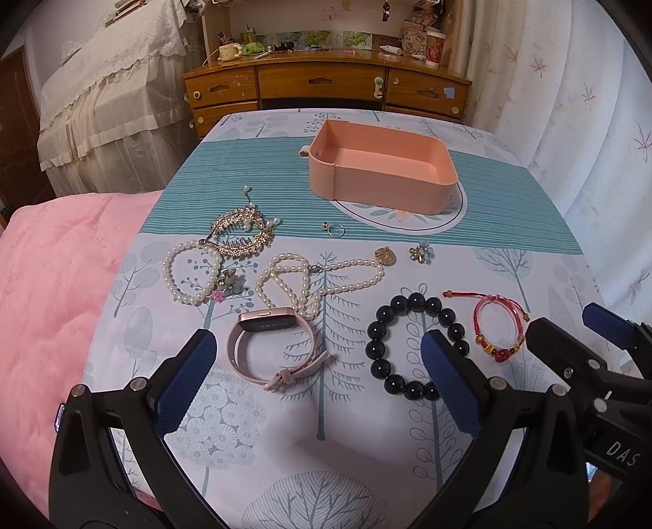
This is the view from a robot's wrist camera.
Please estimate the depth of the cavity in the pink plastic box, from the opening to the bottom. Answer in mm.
46 mm.
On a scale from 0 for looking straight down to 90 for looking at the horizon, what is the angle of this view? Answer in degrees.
35°.
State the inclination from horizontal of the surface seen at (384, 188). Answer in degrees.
88°.
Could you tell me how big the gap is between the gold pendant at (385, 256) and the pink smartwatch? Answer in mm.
91 mm.
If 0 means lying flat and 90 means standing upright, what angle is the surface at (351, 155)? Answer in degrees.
3°.
